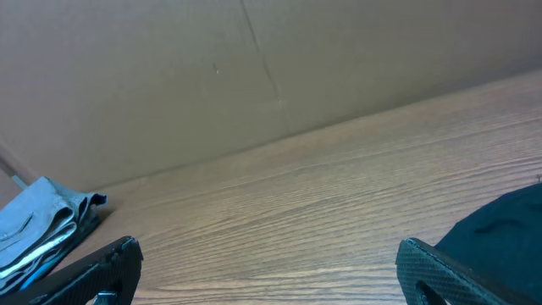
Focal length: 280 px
Left or right: where is the black fabric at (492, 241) relative to the jaws? Answer in JSON.

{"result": "right"}

In gripper-forward terms, how far away is the black fabric from the tips in meters? Answer in JSON.

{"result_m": 0.122}

